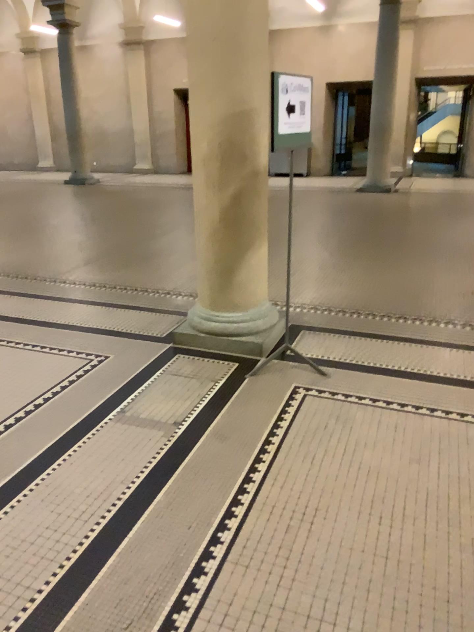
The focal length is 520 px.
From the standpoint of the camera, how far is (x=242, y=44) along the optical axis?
3.21 metres

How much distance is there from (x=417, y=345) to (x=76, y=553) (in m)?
2.72

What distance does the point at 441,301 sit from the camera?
4.66 meters

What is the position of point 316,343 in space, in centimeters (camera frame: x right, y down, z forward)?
(60, 25, 390)

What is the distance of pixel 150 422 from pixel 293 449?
2.68 ft

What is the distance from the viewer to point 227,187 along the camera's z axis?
3518mm

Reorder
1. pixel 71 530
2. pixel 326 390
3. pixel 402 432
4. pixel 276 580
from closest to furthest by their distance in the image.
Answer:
pixel 276 580, pixel 71 530, pixel 402 432, pixel 326 390

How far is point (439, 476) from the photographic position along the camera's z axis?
2.44 m

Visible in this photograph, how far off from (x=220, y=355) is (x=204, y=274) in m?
0.60

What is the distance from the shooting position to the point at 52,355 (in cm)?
380

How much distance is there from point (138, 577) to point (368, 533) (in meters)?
0.92

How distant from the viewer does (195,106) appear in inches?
133

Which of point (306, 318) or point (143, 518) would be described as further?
point (306, 318)

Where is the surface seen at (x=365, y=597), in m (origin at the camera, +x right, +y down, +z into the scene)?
(0.45, 1.01, 1.82)

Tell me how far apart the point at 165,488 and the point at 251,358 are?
1.47 meters

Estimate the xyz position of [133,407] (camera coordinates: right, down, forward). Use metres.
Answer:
(-0.60, 0.58, 3.07)

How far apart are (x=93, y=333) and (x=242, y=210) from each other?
5.21ft

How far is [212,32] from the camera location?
10.6 feet

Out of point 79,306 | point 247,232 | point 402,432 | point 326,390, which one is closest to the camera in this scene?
point 402,432

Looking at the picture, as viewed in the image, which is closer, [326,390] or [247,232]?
[326,390]

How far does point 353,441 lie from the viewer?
8.91ft

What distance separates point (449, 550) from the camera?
2.03 metres

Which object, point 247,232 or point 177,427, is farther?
point 247,232
